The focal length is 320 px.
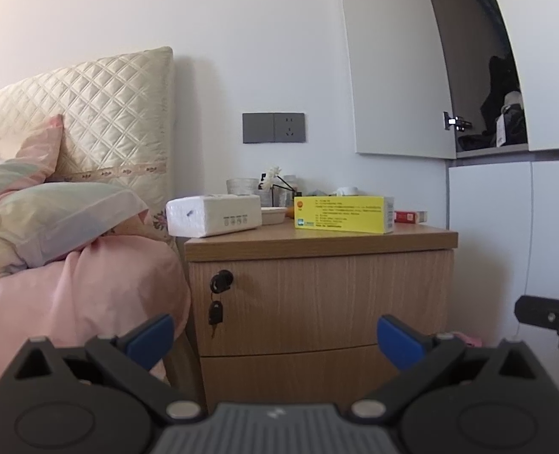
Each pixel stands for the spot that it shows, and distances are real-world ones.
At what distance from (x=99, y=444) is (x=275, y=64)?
93.6 centimetres

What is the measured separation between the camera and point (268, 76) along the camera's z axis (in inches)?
32.53

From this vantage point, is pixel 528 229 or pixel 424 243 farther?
pixel 528 229

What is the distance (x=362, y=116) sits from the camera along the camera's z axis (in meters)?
0.848

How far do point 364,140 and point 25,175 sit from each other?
849mm

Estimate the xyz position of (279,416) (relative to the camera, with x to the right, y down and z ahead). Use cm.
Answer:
(0.0, 3.8, 5.5)

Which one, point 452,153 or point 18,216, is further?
point 452,153

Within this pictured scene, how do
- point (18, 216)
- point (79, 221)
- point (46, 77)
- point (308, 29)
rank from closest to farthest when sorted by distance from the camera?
point (18, 216) → point (79, 221) → point (46, 77) → point (308, 29)

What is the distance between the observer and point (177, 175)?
82.2 centimetres

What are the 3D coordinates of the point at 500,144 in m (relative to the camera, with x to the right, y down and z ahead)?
(0.623, -0.241, 0.708)

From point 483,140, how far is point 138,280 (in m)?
0.971

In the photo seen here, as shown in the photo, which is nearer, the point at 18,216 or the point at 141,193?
the point at 18,216

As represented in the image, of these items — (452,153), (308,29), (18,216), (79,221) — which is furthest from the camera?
(452,153)

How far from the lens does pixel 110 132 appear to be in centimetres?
65.6

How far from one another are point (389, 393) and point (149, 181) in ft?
2.362

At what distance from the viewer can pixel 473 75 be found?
86.2 centimetres

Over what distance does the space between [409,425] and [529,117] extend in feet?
2.591

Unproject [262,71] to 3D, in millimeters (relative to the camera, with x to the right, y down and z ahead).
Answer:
(-47, -447, 823)

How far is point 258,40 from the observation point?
809mm

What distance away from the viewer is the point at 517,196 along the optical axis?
2.007 feet

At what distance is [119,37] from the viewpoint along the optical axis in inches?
29.50

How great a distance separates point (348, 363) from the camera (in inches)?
17.51

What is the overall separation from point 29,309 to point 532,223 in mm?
902
